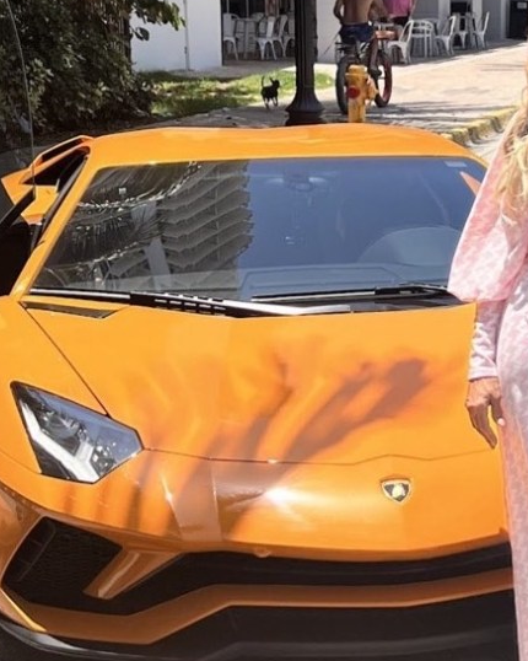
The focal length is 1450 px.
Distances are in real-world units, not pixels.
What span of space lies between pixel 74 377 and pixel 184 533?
2.28ft

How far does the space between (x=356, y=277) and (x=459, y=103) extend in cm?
1561

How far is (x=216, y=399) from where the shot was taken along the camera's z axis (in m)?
3.68

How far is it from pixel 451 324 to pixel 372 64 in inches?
590

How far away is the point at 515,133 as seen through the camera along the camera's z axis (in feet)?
10.1

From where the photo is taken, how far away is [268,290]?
441 cm

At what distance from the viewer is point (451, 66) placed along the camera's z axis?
28.0 metres

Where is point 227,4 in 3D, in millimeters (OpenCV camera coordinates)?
(-767, -6919, 30822)

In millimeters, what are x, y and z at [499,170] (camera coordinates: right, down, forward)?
(506, -345, 3102)

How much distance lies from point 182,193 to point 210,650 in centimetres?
192

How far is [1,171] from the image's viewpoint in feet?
22.2

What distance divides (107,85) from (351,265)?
43.5 ft

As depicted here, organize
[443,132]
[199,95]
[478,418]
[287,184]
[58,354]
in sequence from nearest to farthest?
[478,418]
[58,354]
[287,184]
[443,132]
[199,95]

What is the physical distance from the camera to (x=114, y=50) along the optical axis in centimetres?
1767

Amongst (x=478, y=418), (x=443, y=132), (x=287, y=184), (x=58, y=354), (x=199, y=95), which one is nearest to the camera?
(x=478, y=418)

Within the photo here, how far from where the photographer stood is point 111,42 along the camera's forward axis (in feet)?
58.2

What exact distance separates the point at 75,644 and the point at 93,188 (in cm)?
190

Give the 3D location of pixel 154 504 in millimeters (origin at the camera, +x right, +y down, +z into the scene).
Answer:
(-250, 397, 3337)

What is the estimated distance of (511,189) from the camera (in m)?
3.04

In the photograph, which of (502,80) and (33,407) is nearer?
(33,407)

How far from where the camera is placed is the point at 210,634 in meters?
3.32

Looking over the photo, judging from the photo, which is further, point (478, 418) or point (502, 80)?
point (502, 80)

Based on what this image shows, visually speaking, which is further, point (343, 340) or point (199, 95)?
point (199, 95)
